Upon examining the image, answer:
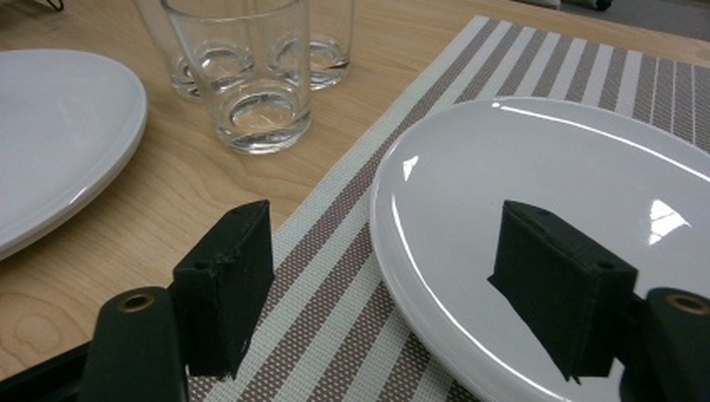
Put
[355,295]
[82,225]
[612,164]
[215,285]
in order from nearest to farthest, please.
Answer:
1. [215,285]
2. [355,295]
3. [82,225]
4. [612,164]

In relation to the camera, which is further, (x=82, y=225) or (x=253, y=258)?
(x=82, y=225)

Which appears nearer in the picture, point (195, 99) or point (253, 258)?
point (253, 258)

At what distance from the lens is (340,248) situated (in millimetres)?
181

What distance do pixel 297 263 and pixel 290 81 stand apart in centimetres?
9.9

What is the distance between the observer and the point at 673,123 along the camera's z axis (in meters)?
0.250

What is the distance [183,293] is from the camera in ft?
0.215

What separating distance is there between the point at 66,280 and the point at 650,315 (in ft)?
0.708

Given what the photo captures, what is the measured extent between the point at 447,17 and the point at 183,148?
0.282 metres

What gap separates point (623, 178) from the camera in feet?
0.677

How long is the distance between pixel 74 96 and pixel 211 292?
26.5cm

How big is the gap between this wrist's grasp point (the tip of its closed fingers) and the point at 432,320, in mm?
56

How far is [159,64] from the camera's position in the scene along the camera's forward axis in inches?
11.75

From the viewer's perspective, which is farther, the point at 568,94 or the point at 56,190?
the point at 568,94

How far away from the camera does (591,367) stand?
0.070 meters

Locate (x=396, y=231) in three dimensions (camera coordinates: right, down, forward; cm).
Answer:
(2.0, 1.5, 17.4)

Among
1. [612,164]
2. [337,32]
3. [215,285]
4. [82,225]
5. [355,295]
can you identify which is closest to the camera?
[215,285]

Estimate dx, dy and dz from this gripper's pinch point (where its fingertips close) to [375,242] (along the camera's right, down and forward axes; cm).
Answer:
(0.1, 1.2, 4.9)

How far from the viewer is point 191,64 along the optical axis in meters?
0.187

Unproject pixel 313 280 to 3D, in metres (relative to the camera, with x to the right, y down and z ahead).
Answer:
(-0.019, 0.037, 0.170)

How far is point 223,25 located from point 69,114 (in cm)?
15.5

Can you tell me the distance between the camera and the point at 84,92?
0.820 feet

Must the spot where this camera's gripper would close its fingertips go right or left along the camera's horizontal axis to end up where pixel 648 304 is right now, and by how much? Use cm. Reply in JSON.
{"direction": "right", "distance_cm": 4.2}

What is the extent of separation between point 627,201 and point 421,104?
0.455ft

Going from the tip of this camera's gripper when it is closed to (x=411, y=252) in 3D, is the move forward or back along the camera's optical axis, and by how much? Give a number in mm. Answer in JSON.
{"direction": "forward", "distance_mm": 57}

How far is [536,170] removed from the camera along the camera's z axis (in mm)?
212

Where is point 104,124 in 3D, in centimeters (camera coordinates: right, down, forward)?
(-15.8, -4.8, 22.9)
